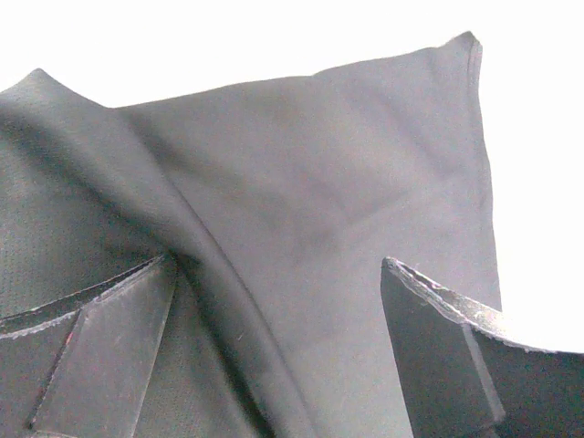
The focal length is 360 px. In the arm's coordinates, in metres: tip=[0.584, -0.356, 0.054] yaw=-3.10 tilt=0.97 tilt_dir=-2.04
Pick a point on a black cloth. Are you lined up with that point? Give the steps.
Black cloth: pixel (278, 186)
Going straight down, the gripper lands at: (244, 254)
Offset right in the image ≈ 0.017 m
Offset up in the image ≈ 0.033 m
Image right, in the arm's axes = (cos(yaw), sin(yaw)) = (cos(-3.10), sin(-3.10)) = (-0.999, -0.042)
Image up, in the arm's axes = (-sin(yaw), cos(yaw)) = (0.042, -0.999)
Move = offset right × image right + offset up × image up = 0.017 × (-0.999, -0.042) + 0.033 × (0.042, -0.999) = (-0.016, -0.034) m
Goal = tip + move = (0.584, -0.356) + (-0.016, -0.034) = (0.568, -0.390) m
Length of the move = √((-0.016)² + (-0.034)²) = 0.038 m
Lined up (within 0.02 m)? 0.038 ≥ 0.02, so no
